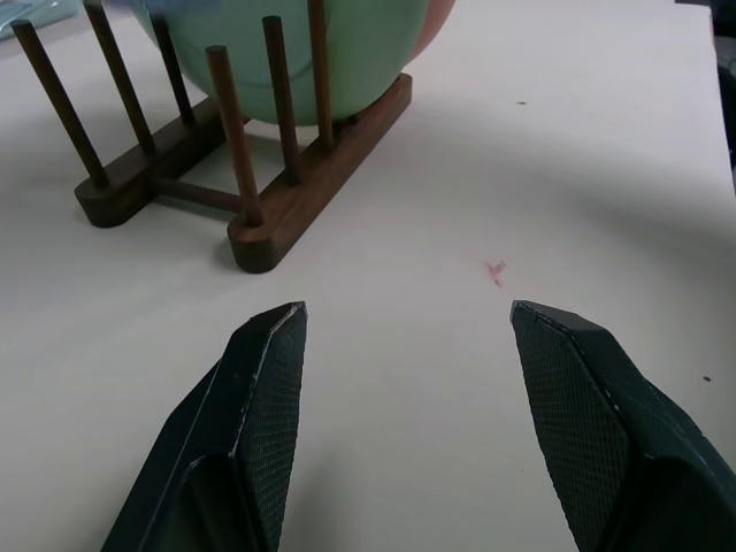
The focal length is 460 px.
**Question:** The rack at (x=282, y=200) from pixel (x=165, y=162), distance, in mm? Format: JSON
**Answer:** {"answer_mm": 88}

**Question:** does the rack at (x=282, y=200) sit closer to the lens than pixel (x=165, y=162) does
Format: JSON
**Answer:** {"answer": true}

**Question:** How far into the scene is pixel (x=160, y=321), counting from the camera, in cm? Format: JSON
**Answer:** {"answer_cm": 19}

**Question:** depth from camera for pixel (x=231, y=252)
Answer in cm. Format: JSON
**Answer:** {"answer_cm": 23}

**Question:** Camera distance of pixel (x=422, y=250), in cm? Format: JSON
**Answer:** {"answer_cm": 23}

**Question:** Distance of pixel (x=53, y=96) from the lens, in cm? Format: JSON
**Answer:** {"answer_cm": 21}

